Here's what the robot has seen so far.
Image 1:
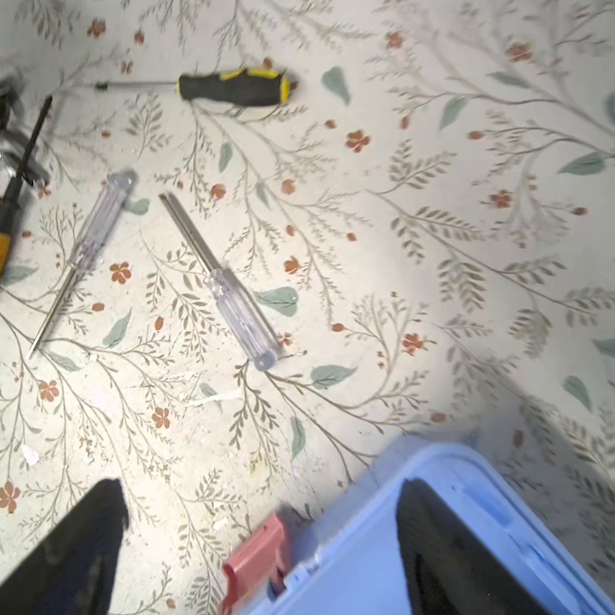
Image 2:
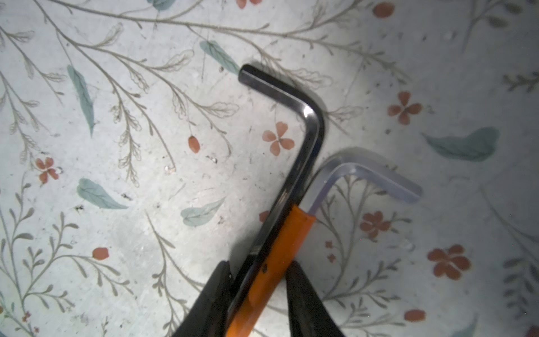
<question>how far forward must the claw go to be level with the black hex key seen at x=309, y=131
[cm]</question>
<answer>2.1 centimeters</answer>
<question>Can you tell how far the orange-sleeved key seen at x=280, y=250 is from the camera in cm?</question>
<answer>8.7 centimeters</answer>
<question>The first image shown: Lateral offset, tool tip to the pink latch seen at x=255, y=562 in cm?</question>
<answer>0.2 centimeters to the left</answer>
